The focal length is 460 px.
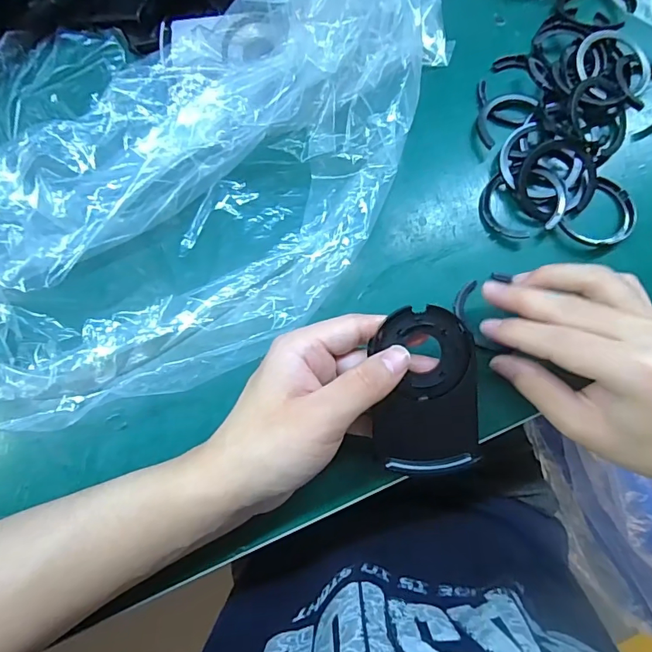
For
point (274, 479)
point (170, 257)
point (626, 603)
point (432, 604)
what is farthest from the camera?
point (626, 603)

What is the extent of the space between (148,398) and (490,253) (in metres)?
0.242

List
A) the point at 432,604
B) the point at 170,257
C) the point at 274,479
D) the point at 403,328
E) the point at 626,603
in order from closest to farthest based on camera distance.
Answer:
the point at 274,479 → the point at 403,328 → the point at 170,257 → the point at 432,604 → the point at 626,603

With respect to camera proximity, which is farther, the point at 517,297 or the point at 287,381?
the point at 517,297

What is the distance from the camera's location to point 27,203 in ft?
0.978

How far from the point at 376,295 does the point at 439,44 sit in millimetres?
184

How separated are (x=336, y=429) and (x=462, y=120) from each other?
235 mm

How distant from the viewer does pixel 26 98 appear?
0.338m

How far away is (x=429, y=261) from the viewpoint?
1.001 ft

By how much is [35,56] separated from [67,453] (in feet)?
0.951

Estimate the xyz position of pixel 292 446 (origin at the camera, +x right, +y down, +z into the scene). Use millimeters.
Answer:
(-15, 55, 208)

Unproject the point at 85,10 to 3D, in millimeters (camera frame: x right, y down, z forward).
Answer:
(-168, -220, 321)

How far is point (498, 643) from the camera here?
10.08 inches

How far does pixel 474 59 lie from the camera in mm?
325

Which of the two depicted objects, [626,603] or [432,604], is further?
[626,603]

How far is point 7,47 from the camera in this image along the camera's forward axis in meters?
0.329

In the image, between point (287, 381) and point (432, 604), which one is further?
point (432, 604)

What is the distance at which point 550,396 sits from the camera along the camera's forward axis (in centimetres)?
25.5

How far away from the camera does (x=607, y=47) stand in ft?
1.009

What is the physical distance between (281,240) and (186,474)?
0.524 ft

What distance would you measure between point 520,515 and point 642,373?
1.150ft

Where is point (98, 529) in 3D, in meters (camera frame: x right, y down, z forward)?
(-0.109, 0.097, 0.219)

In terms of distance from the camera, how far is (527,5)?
32.8 centimetres
